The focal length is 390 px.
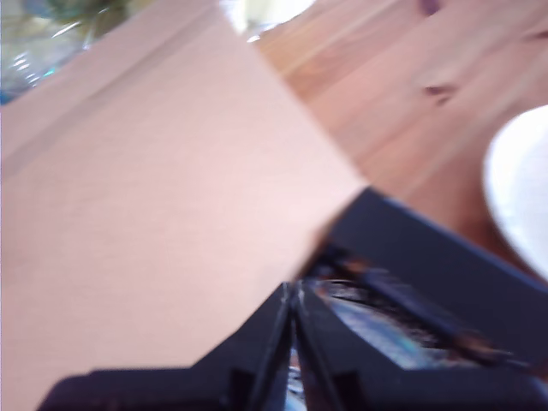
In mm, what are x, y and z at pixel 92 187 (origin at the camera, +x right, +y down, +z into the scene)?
(-87, -10, 180)

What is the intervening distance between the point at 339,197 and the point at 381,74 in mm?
234

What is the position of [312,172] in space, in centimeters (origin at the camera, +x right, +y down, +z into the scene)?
(2.0, -2.3, 23.2)

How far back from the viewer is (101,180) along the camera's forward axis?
0.182 m

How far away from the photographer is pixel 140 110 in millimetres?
191

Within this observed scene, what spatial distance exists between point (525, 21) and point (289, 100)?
386 mm

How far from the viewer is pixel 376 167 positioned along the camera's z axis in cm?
36.3

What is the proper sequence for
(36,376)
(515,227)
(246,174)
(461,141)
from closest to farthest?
(36,376) → (246,174) → (515,227) → (461,141)

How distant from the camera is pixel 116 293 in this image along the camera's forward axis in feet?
0.597

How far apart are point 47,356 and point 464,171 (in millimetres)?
344

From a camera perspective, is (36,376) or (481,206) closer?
(36,376)

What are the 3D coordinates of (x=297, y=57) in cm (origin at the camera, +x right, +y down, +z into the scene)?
(1.9, -16.8, 42.9)

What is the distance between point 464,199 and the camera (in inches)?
13.56

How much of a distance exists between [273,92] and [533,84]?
32.8 cm

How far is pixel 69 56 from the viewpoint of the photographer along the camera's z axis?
344 millimetres

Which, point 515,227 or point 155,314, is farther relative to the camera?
point 515,227

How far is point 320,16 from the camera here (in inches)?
18.05

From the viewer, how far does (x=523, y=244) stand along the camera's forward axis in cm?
30.3

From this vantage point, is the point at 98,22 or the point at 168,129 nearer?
the point at 168,129

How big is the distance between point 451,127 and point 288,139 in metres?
0.229

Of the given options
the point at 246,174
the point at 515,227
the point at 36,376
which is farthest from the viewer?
the point at 515,227

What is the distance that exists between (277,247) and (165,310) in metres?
0.068

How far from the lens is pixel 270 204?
0.719 ft
